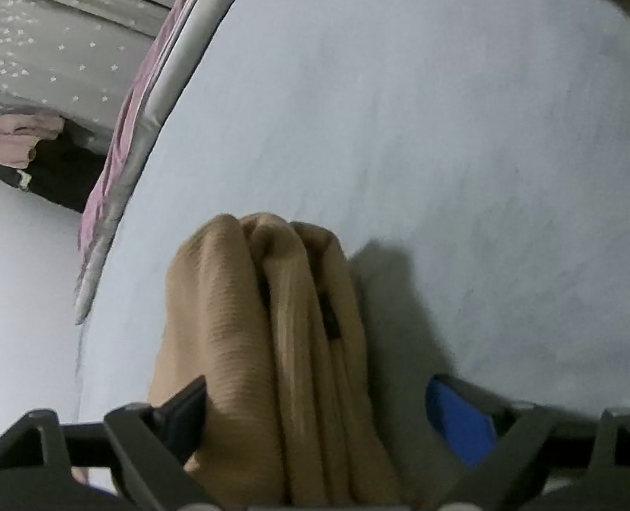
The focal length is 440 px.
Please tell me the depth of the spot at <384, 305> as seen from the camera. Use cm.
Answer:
13.6 cm, roughly.
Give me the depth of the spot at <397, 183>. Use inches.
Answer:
Roughly 6.2 in from the viewpoint.
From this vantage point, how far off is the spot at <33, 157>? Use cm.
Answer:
215.4 cm, roughly.
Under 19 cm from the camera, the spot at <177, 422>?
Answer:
Yes.
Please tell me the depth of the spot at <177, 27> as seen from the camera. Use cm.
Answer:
About 82.0 cm.
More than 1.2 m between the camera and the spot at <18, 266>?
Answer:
Yes.
